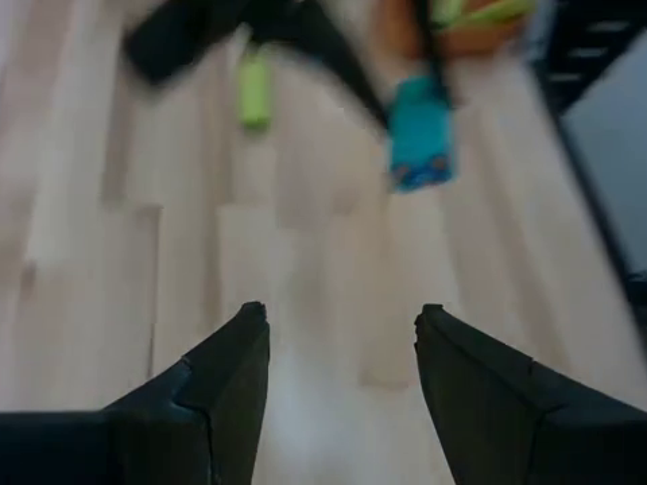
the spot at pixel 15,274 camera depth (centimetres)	28.2
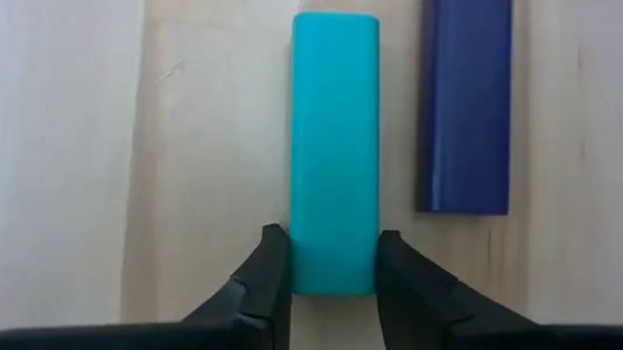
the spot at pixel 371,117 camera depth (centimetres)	10.0
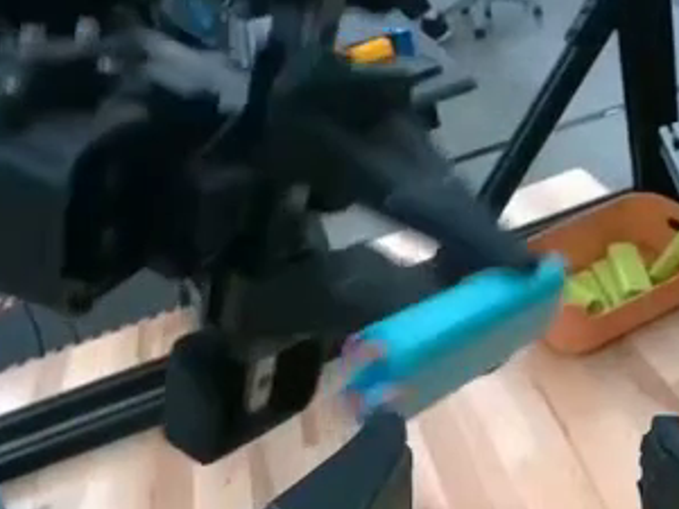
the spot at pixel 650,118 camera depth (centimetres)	60.0
